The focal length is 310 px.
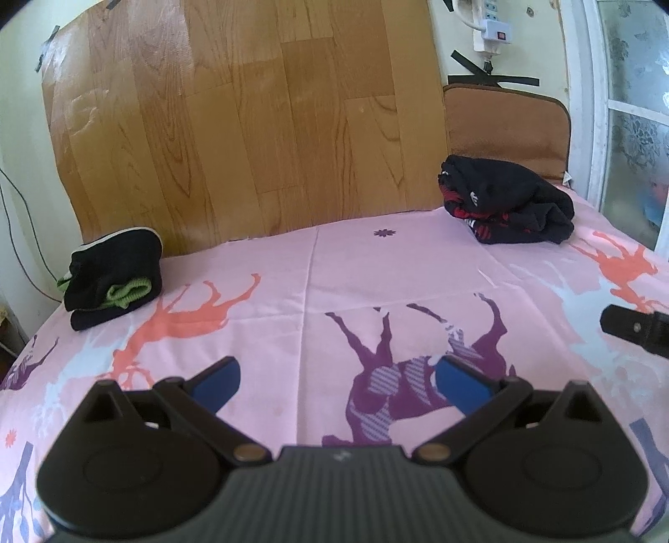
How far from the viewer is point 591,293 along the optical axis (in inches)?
11.17

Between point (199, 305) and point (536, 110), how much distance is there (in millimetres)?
725

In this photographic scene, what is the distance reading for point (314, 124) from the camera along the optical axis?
0.46 metres

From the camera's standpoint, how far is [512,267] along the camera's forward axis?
356 mm

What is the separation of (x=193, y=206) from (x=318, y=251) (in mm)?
251

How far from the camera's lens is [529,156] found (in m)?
0.54

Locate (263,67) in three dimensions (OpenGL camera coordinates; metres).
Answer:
(-0.122, 0.339, -0.391)

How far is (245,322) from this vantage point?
0.34 m

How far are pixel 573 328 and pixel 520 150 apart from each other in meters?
0.46

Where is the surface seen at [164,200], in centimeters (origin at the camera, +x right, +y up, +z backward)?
(-32.1, 15.1, -48.7)

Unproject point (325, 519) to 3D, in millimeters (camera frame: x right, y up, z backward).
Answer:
(-2, -39, -40)

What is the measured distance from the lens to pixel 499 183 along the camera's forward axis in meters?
0.40

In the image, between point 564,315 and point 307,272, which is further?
point 307,272

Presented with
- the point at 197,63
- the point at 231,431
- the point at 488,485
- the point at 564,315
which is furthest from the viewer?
the point at 197,63

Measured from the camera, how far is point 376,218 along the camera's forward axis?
55.8cm

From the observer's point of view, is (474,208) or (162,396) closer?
(162,396)

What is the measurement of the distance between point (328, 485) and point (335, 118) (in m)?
0.51

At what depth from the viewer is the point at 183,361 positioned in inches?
11.42

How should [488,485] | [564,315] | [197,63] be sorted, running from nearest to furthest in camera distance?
[488,485], [564,315], [197,63]

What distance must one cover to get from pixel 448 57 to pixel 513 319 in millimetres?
487

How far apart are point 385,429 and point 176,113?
1.743 ft

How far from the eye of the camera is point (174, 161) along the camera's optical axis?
450 millimetres

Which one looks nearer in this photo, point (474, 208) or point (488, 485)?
point (488, 485)
